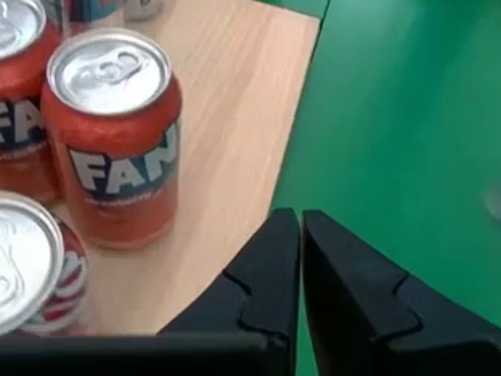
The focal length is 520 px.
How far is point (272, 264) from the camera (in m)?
0.08
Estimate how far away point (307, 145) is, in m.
0.45
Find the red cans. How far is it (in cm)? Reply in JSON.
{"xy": [113, 134], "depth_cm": 22.4}
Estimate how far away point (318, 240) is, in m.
0.09
